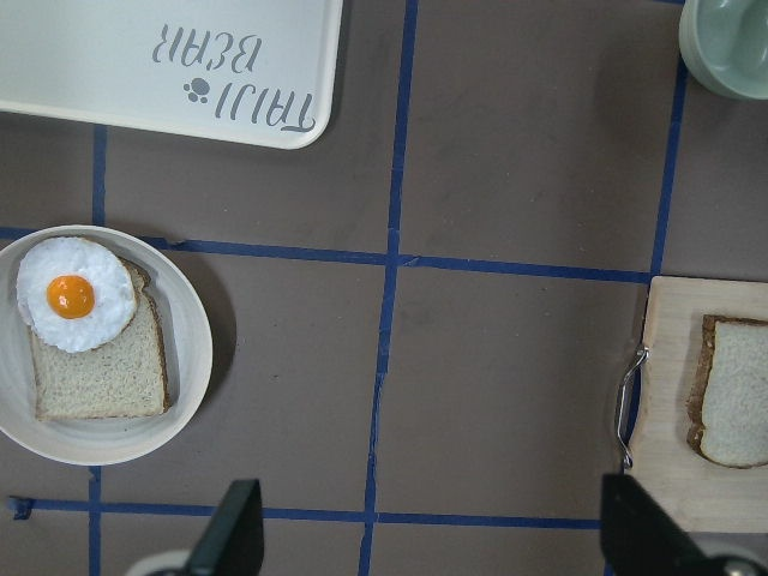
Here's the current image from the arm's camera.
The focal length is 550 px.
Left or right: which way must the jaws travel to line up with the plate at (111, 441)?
Left, no doubt.
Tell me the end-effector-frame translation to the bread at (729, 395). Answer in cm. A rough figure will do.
It's 29 cm right, 7 cm down and 33 cm forward.
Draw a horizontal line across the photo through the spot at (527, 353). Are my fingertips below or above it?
In the photo, the fingertips are below the spot at (527, 353).
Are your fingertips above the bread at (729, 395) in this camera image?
No.
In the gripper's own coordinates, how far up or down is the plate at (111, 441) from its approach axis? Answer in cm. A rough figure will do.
The TCP, moving up or down in the tool frame to center on the plate at (111, 441), needs to go 10 cm down.
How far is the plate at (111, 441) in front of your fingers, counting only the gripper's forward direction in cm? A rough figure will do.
31 cm forward.
